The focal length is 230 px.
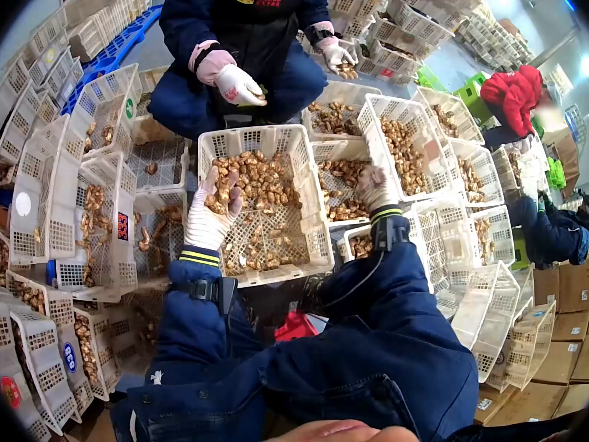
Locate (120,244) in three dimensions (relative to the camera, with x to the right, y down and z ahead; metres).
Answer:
(-0.540, 0.073, 0.542)

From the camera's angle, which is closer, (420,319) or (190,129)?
(420,319)

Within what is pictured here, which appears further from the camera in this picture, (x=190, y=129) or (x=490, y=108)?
(x=490, y=108)

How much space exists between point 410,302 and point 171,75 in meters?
0.79

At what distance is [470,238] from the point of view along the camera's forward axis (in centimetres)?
80.5

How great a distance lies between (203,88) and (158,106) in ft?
0.47

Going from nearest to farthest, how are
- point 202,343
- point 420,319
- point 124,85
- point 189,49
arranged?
point 420,319 → point 202,343 → point 189,49 → point 124,85

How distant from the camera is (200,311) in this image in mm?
343

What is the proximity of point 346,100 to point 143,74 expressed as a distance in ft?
3.97

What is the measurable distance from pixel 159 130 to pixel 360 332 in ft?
3.73

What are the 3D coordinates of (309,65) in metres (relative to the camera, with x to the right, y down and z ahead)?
(0.045, -0.476, 0.569)

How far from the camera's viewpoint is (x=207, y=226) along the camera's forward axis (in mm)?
389

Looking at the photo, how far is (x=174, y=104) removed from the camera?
1.658 feet

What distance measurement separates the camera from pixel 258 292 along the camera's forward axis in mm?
881

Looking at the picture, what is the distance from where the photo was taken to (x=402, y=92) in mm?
1497

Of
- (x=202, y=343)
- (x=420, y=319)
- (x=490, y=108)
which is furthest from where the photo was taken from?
(x=490, y=108)

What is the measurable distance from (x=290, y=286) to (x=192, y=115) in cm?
76.1

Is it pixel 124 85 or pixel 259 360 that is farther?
pixel 124 85

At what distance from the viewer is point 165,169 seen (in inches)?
36.22

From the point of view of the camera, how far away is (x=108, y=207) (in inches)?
26.15

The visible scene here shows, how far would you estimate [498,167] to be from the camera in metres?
1.17

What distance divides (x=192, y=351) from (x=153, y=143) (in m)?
1.03

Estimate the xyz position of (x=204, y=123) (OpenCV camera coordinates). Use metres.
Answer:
(-0.287, -0.310, 0.629)
